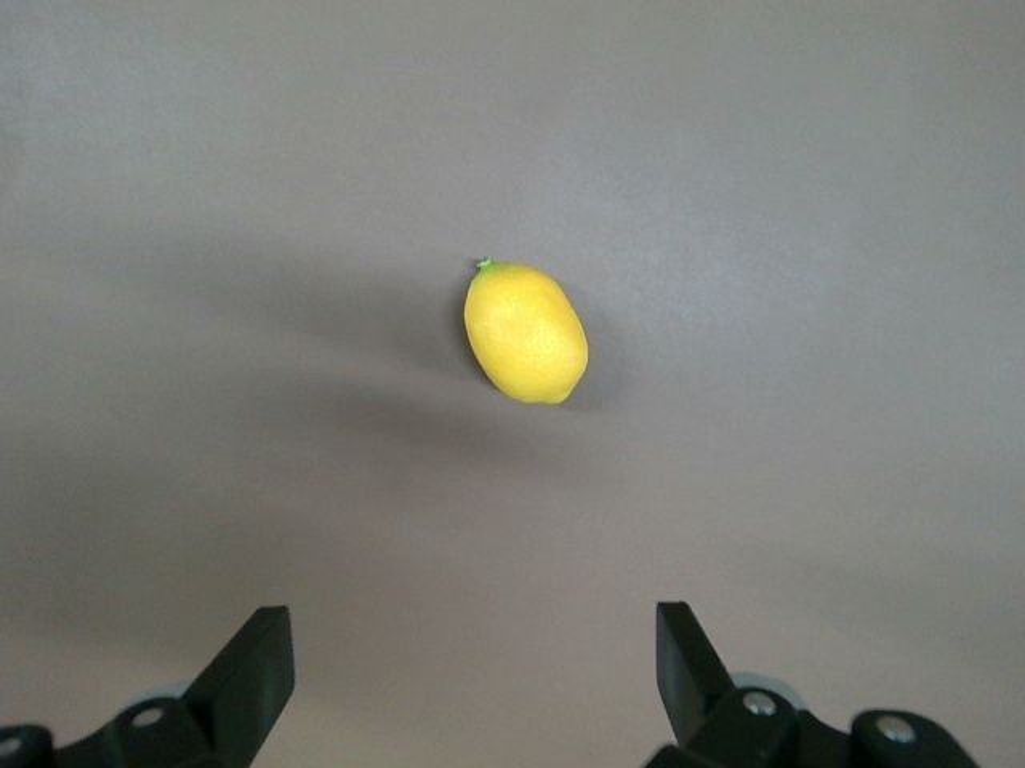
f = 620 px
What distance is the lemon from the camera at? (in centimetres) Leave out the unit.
34.1

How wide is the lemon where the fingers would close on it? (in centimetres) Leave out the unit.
6.6

